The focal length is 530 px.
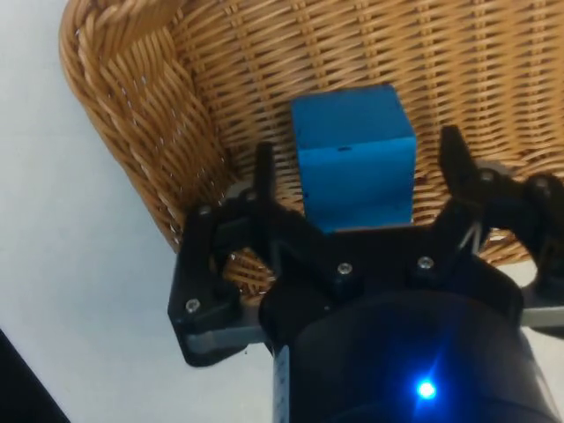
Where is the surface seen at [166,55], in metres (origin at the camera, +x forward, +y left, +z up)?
(0.247, 0.054, 0.076)

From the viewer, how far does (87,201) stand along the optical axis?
1.099 ft

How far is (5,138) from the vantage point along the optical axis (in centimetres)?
30.8

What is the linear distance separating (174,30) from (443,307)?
189 millimetres

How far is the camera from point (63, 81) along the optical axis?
0.936 ft

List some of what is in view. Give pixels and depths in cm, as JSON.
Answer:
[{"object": "wicker basket", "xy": [132, 115], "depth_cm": 22.8}, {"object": "blue block", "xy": [353, 175], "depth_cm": 23.7}]

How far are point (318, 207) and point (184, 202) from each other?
0.07 metres

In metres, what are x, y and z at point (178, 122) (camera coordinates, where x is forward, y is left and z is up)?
(0.255, 0.050, 0.047)

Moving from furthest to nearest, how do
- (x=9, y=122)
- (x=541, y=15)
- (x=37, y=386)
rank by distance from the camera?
(x=37, y=386), (x=9, y=122), (x=541, y=15)

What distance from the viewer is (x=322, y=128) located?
0.24 metres

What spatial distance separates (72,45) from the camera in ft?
0.64

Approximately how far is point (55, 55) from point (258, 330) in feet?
0.67

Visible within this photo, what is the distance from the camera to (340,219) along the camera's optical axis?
25.2 centimetres

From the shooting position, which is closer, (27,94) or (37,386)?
(27,94)

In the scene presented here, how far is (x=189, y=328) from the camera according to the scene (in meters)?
0.14

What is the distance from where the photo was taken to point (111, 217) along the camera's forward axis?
34.2cm

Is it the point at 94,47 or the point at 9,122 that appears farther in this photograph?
the point at 9,122

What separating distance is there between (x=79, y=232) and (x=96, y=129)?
0.15m
